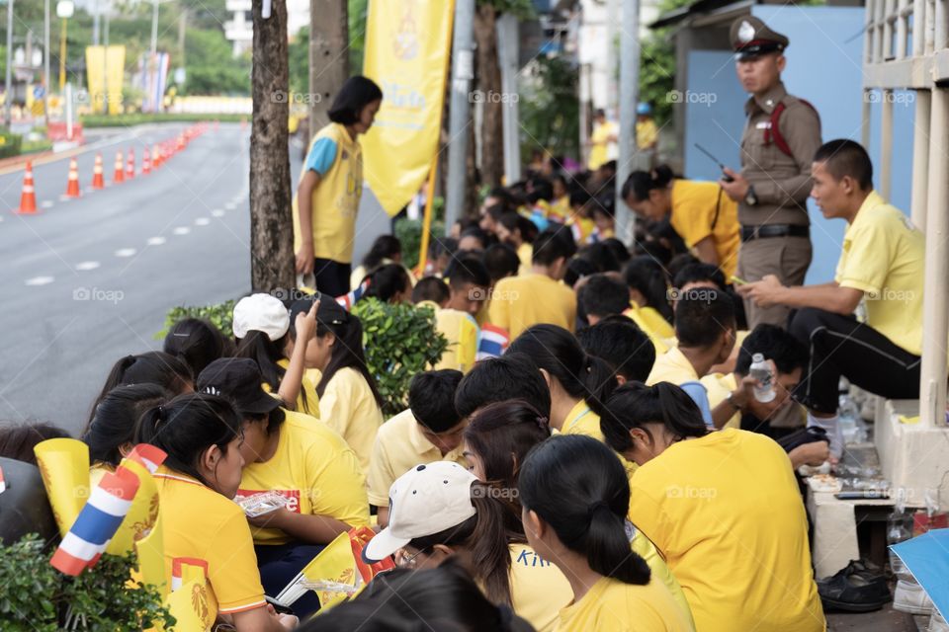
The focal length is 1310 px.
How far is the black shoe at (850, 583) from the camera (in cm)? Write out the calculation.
Edge pixels: (817, 586), (889, 586)
Real size across the line of sight ≈ 28.8 cm
Size in the image = 889 − 817 = 72 px
Depth = focal length × real size ÷ size in the image = 1310 × 28.8 ÷ 72 = 524.0 cm
